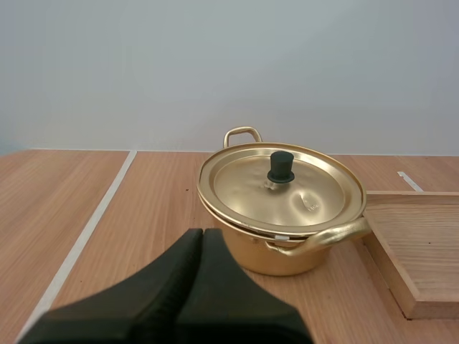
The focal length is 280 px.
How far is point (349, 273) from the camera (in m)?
0.279
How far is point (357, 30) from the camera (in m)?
0.399
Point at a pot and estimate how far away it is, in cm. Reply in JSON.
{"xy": [283, 244], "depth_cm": 22.6}
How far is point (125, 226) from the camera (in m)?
0.328
